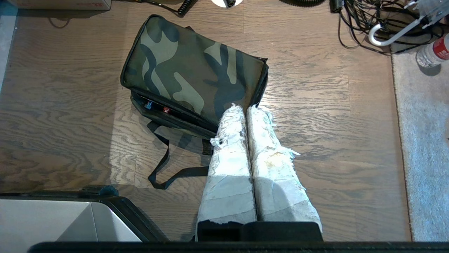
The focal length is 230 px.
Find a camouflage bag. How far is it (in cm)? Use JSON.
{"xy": [189, 76], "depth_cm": 51.0}
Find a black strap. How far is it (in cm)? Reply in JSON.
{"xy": [195, 171], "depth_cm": 64.4}
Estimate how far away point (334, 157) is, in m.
0.645
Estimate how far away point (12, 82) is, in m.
0.704
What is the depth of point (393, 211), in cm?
62.6
